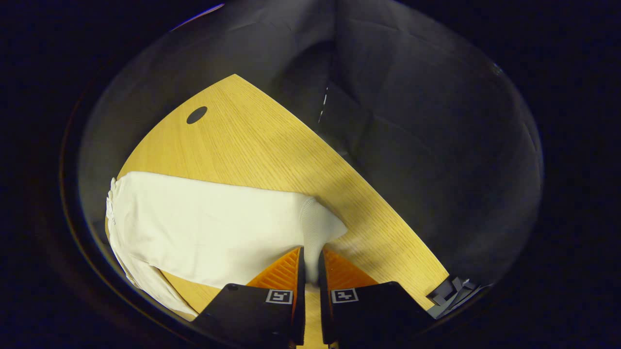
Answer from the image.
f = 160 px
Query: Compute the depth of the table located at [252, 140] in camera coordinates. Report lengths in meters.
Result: 0.21
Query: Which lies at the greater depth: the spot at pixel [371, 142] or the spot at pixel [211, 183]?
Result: spot at pixel [371, 142]
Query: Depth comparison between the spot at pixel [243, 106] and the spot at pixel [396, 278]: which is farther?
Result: spot at pixel [243, 106]
